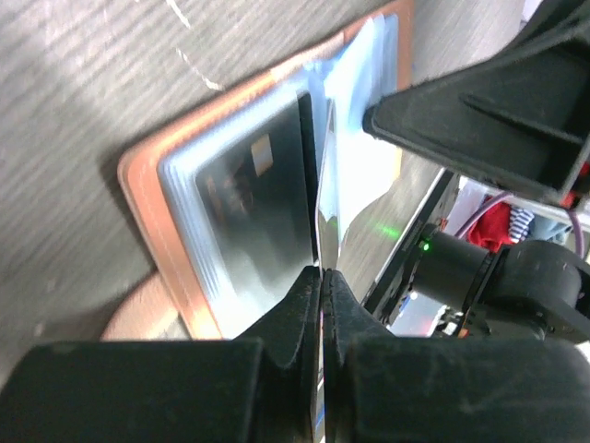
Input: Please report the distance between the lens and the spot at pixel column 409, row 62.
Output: 215 millimetres
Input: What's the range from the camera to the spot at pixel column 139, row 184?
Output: 103 millimetres
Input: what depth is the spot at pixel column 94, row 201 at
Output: 99 millimetres
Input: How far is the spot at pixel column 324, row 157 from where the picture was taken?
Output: 161 millimetres
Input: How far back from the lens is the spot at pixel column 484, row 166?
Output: 154 millimetres
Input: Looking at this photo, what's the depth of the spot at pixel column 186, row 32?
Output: 101 millimetres
